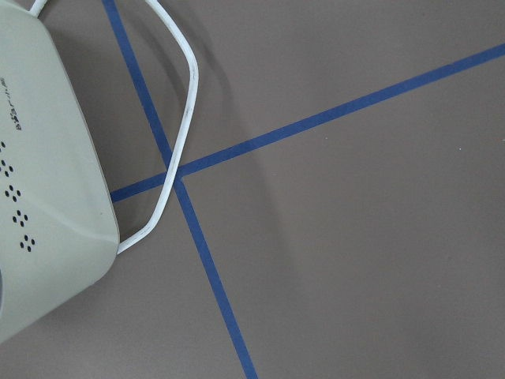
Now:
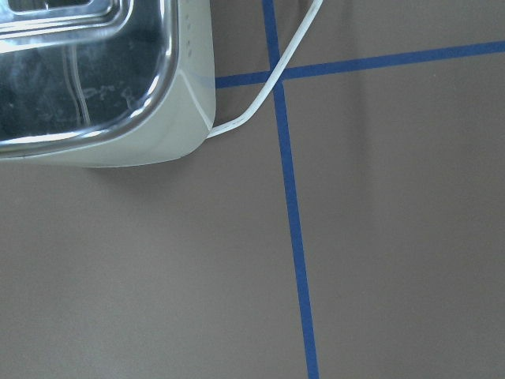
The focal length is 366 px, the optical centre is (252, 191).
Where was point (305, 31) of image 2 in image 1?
[190, 126]
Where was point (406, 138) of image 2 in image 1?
[314, 204]
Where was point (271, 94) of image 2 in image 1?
[173, 194]
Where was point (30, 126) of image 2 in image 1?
out of view
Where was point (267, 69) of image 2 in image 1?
[164, 170]
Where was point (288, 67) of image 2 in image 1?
[182, 164]
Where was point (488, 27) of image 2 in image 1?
[366, 79]
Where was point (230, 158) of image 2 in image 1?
[148, 264]
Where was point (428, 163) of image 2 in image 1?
[341, 223]
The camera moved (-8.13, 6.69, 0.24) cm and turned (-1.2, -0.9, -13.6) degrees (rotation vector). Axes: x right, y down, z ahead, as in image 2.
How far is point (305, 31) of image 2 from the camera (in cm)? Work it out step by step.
In image 1: (190, 126)
Lens distortion: small
With the camera's turn undone = (190, 126) rotated by (1.2, 0.9, 13.6) degrees = (214, 106)
Disparity in x = 214 − 305 = -91 px
Pixels from centre = 214 − 252 = -38 px
Depth = (focal length × move right − pixels from centre × move ahead) / disparity = (366 × (-8.13) − (-38) × 0.24) / (-91) = (-2975.58 − (-9.12)) / (-91) = -2966.46 / (-91) = 32.6 cm
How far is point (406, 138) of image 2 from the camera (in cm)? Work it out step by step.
In image 1: (314, 204)
Lens distortion: small
With the camera's turn undone = (314, 204) rotated by (1.2, 0.9, 13.6) degrees = (316, 211)
Disparity in x = 316 − 406 = -90 px
Pixels from centre = 316 − 252 = 64 px
Depth = (focal length × move right − pixels from centre × move ahead) / disparity = (366 × (-8.13) − 64 × 0.24) / (-90) = (-2975.58 − 15.36) / (-90) = -2990.94 / (-90) = 33.2 cm
